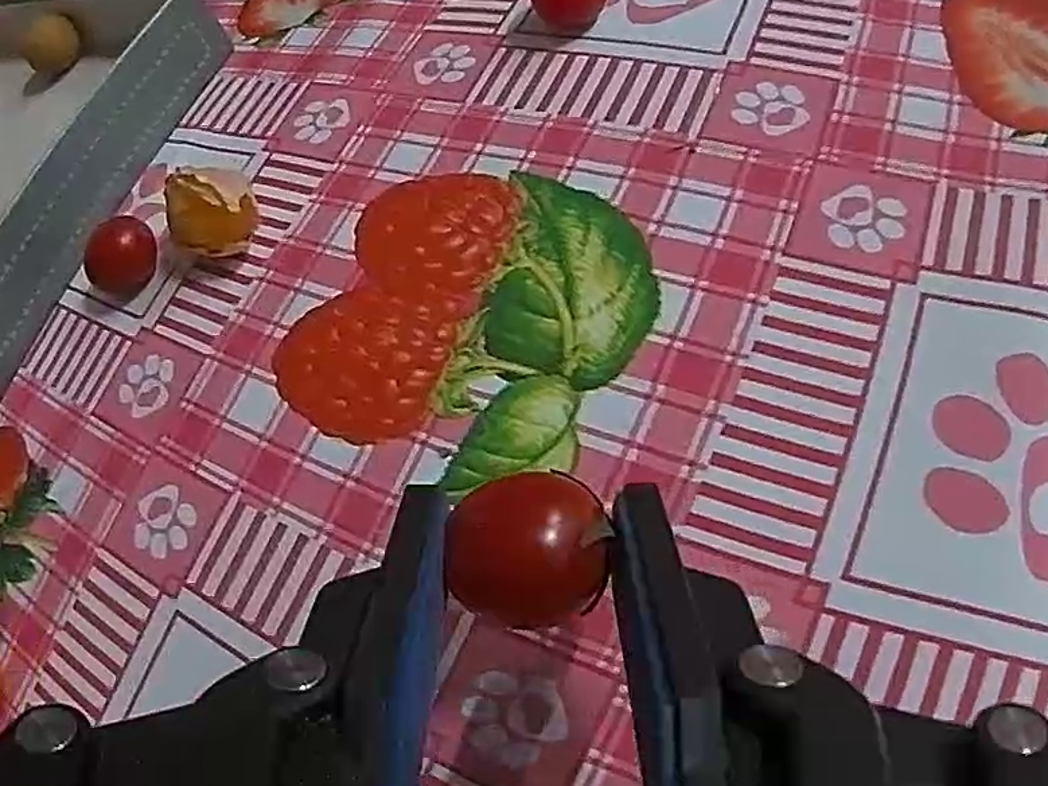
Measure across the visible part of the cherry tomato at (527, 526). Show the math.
Physical span: about 2.3 cm
Edge pixels: (524, 630), (529, 471)
Span in pixels = sqrt((529 - 524)^2 + (630 - 471)^2) = 159 px
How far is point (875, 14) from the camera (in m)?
0.203
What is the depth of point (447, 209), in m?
0.207
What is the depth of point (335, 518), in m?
0.168
